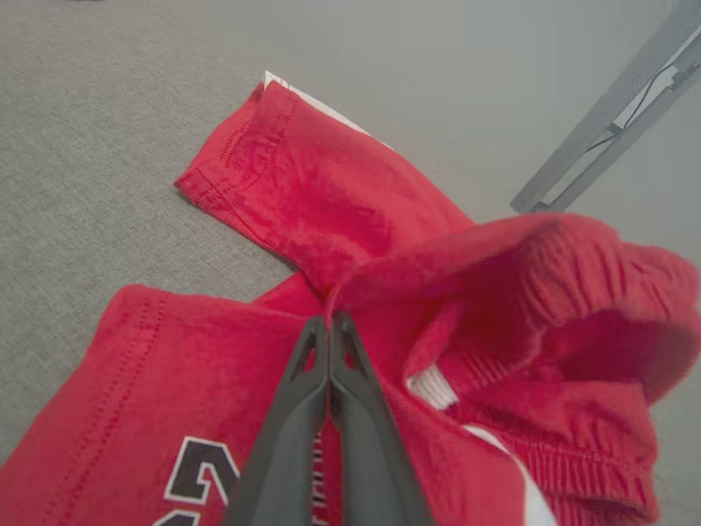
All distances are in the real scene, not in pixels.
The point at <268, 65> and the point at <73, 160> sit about 21.7 centimetres from each other.
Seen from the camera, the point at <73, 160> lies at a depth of 15.5 centimetres.
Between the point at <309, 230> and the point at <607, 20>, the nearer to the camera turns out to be the point at <309, 230>.
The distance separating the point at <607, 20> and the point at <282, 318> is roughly 53.8 centimetres.
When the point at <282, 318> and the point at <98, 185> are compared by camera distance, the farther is the point at <98, 185>.
